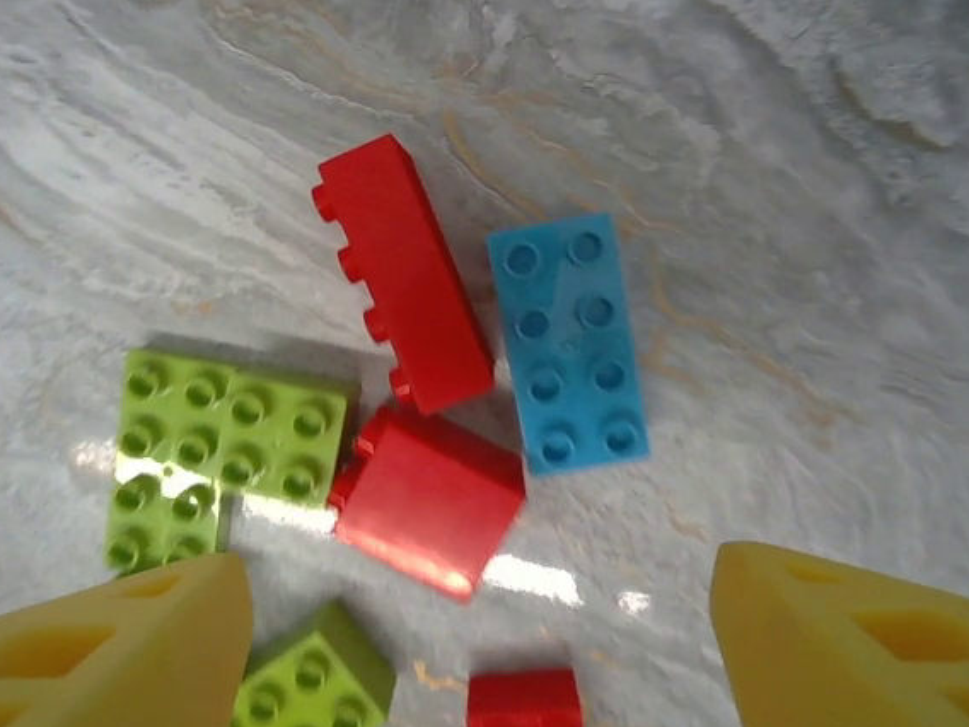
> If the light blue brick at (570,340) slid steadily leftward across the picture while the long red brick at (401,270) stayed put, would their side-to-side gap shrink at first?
yes
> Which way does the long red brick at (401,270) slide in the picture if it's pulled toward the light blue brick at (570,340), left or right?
right
